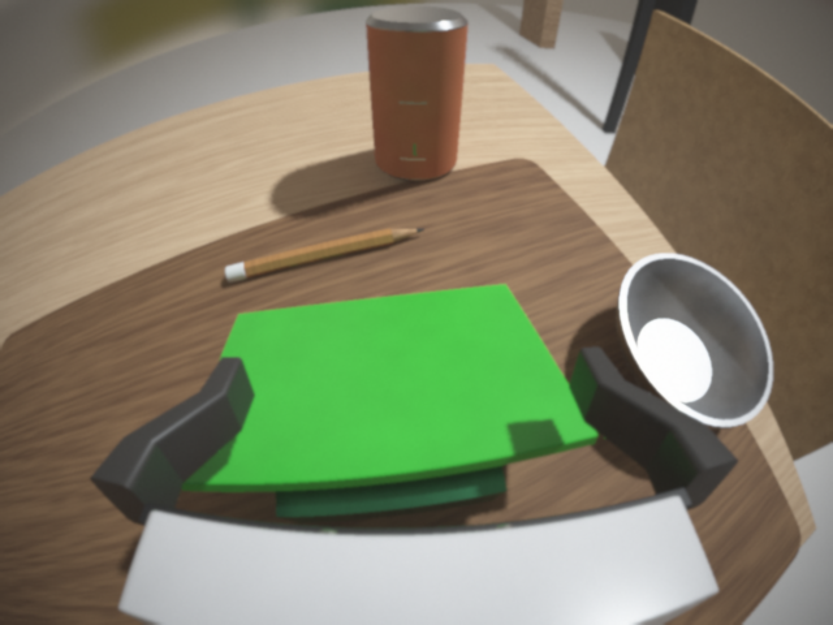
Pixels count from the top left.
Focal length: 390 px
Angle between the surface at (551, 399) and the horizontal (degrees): 22°
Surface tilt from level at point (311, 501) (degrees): 0°
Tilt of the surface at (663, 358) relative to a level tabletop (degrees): 0°
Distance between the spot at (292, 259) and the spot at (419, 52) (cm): 14.8cm
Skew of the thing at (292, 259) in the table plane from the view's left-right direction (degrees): 16°
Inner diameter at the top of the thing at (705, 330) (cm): 10.1cm
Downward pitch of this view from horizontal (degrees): 56°
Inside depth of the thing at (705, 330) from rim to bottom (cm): 3.1cm
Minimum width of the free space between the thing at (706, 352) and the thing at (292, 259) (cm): 12.5cm
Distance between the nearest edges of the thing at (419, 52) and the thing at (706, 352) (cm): 15.2cm
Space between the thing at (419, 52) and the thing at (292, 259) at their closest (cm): 5.4cm
